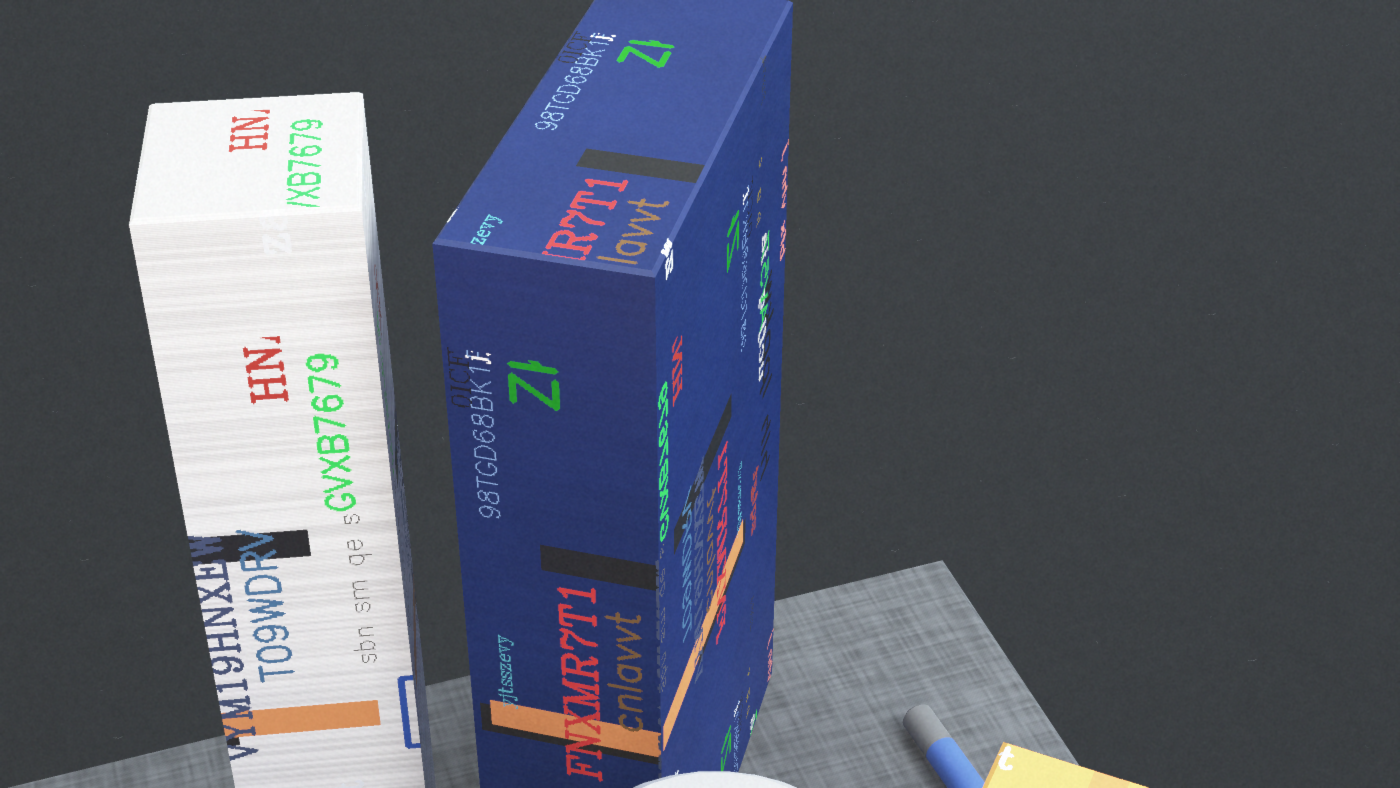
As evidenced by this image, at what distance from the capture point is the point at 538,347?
1.211 feet

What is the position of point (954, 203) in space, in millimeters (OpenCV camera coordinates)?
(289, -216, 2435)

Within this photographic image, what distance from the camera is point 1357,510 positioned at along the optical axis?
200.9 cm

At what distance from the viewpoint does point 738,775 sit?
0.34 metres

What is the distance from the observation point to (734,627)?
0.48 metres

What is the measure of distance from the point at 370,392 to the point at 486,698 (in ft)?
0.24

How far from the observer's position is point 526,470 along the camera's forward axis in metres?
0.39

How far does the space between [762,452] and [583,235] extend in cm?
12.9

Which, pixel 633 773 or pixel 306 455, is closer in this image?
pixel 306 455

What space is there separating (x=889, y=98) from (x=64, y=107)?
1.00 m

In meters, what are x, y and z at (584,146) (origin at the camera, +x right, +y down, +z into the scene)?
(-0.021, -0.044, 0.386)

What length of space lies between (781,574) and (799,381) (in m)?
0.29

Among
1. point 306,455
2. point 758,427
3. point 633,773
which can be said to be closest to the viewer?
point 306,455

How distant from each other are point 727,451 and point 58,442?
176.3cm

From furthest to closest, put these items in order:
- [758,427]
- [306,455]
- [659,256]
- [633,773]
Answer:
1. [758,427]
2. [633,773]
3. [306,455]
4. [659,256]

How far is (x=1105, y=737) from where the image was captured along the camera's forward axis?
5.834 ft

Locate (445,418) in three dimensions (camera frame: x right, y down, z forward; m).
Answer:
(-0.251, 0.024, 2.118)

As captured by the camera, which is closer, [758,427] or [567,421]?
[567,421]

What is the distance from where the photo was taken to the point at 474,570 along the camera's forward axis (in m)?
0.41

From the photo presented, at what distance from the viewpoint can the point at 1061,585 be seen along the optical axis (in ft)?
6.32

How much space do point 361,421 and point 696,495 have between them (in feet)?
0.22

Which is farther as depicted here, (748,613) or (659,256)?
(748,613)

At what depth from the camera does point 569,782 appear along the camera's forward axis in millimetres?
435
